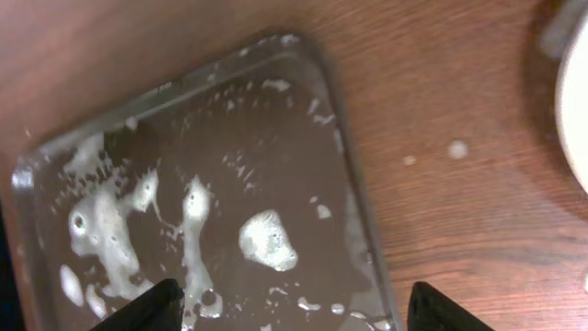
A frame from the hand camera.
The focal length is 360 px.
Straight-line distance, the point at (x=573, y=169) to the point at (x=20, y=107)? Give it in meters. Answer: About 0.553 meters apart.
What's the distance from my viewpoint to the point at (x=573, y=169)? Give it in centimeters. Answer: It's 19.4 centimeters away.
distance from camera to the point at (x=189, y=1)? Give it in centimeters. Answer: Depth: 32.5 centimeters.
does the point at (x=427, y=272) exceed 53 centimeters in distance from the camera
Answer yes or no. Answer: no
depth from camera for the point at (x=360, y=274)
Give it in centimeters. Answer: I'd estimate 26.3 centimeters.
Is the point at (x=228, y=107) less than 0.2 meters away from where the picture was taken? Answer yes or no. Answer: no
